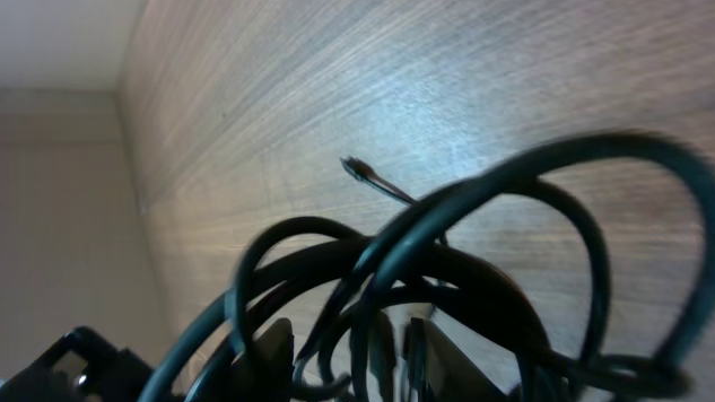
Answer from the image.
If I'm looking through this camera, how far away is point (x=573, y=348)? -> It's 167 mm away.
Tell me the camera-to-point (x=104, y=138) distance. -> Roughly 774 mm.
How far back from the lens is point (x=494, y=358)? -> About 199 mm.
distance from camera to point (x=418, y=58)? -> Depth: 201 mm.
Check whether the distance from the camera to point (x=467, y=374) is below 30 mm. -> Nope
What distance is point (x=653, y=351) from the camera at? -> The depth is 144 mm.
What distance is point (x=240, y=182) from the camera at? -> Point (x=240, y=182) sits about 400 mm away.
